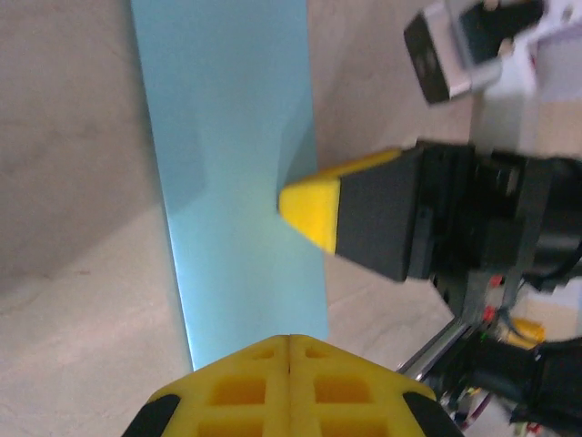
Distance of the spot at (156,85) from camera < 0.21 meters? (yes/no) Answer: yes
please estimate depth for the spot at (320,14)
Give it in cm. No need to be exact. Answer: About 19 centimeters.
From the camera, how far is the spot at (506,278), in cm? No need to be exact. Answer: 13 centimeters from the camera.
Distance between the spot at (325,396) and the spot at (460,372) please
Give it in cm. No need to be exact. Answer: The distance is about 41 centimeters.
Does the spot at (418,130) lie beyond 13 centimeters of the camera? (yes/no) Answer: yes
